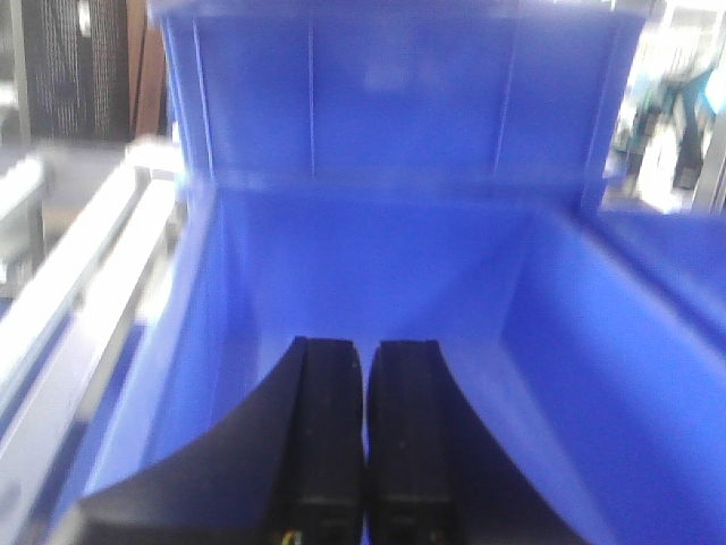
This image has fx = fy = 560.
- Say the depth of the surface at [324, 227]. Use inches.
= 22.1
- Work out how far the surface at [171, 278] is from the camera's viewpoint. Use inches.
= 14.4
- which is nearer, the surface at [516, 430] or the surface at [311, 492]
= surface at [311, 492]
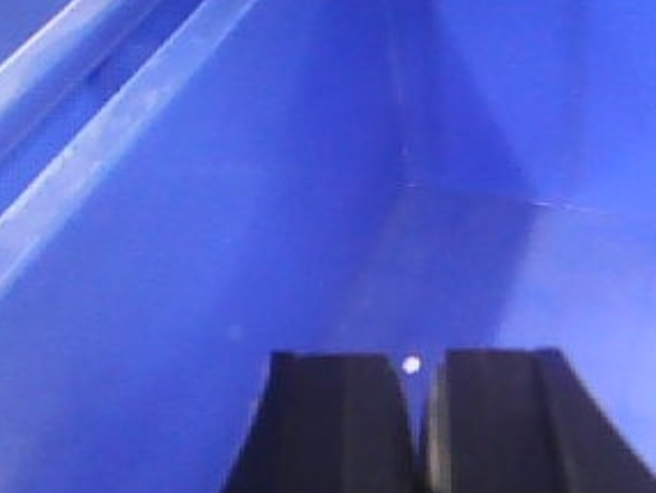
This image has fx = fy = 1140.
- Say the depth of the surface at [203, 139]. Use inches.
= 14.4
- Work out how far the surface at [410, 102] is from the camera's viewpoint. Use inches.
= 20.7
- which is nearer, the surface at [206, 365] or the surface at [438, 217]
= surface at [206, 365]
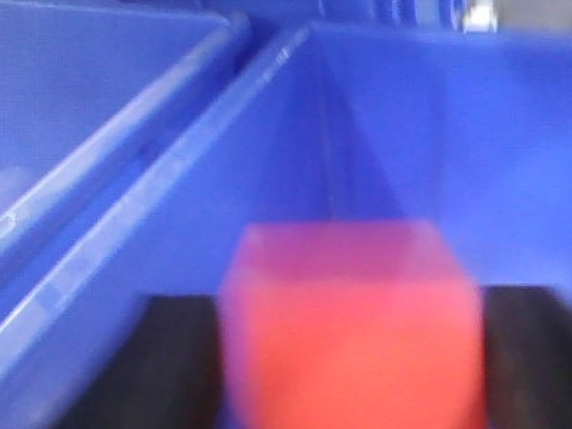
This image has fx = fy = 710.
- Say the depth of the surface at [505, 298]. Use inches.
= 4.0
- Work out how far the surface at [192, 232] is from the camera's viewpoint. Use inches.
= 14.2
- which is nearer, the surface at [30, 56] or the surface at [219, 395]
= surface at [219, 395]
